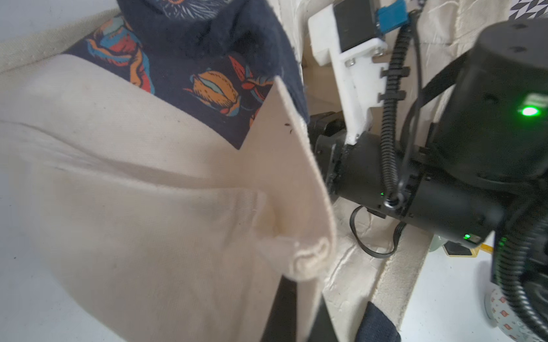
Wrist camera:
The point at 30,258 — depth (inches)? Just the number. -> 6.4
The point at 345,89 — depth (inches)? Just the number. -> 6.2
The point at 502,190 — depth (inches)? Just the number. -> 4.8
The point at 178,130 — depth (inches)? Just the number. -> 6.6
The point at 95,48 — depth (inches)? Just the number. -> 6.2
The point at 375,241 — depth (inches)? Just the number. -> 8.1
